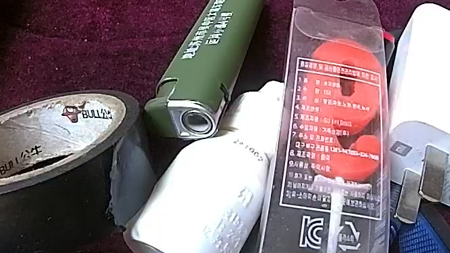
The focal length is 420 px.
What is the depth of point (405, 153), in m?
0.10
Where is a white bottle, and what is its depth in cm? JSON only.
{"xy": [195, 221], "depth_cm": 8.5}
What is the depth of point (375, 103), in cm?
10.0
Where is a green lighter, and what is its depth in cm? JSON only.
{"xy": [195, 87], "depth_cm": 10.8}
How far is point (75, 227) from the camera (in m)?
0.07
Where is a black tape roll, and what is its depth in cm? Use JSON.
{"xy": [48, 176], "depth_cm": 7.2}
